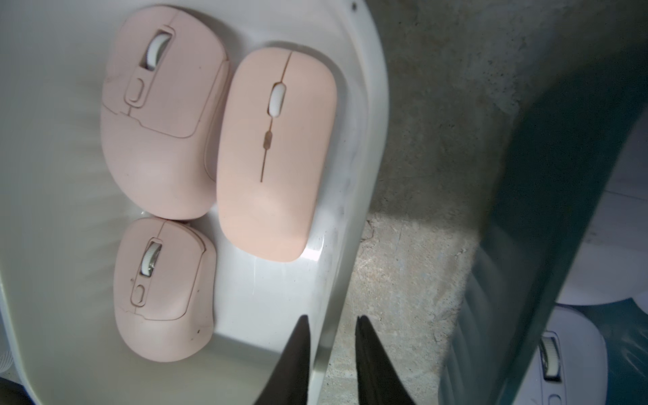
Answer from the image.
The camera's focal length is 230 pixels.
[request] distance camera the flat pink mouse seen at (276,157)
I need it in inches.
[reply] Depth: 4.5 inches.
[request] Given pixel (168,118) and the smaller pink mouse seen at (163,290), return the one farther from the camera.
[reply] The smaller pink mouse seen at (163,290), it's more distant.
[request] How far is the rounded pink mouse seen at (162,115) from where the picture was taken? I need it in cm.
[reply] Approximately 11.2 centimetres.
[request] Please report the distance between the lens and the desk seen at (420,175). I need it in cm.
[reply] Somewhere near 13.3 centimetres.
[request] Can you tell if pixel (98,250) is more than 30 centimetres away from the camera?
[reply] no
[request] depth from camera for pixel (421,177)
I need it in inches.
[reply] Maybe 5.2 inches.
